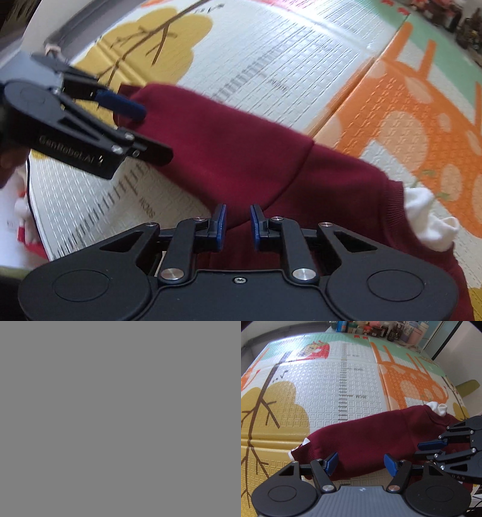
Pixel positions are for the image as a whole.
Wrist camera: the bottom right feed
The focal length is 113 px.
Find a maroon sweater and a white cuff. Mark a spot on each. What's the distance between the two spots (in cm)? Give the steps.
Maroon sweater: at (373, 439), depth ~ 21.7 cm
White cuff: at (438, 408), depth ~ 29.0 cm
Offset in the image plane ~ 23.1 cm
Depth offset = 29.0 - 21.7 = 7.3 cm
Distance = sqrt(offset in the image plane**2 + depth offset**2) = sqrt(23.1**2 + 7.3**2) = 24.2 cm
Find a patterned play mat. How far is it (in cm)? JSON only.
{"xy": [325, 384], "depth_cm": 27.5}
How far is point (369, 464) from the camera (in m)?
0.192
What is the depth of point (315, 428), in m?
0.225
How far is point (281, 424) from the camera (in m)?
0.209
